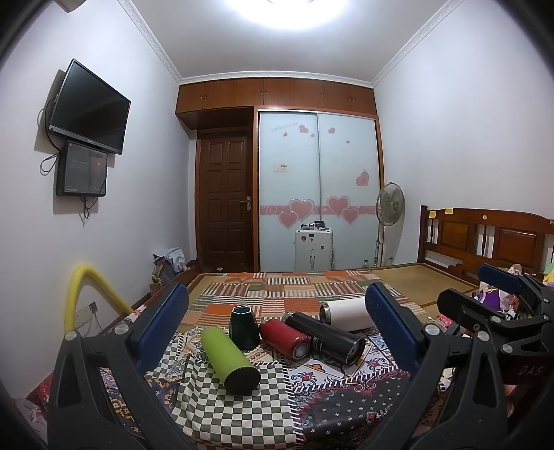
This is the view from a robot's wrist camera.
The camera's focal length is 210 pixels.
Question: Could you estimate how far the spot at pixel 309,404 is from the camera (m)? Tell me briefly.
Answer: Relative to the camera, the spot at pixel 309,404 sits at a depth of 0.242 m.

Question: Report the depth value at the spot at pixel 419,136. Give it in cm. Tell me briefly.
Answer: The range from the camera to the spot at pixel 419,136 is 155.6 cm.

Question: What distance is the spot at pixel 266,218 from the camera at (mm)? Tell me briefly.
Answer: Relative to the camera, the spot at pixel 266,218 sits at a depth of 2388 mm.

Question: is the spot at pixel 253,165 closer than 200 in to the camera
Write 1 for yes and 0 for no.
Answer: 1

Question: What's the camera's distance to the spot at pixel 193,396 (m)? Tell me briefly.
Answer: From where the picture was taken, the spot at pixel 193,396 is about 0.238 m away.

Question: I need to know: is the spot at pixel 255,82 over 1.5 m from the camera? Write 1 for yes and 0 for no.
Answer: 1

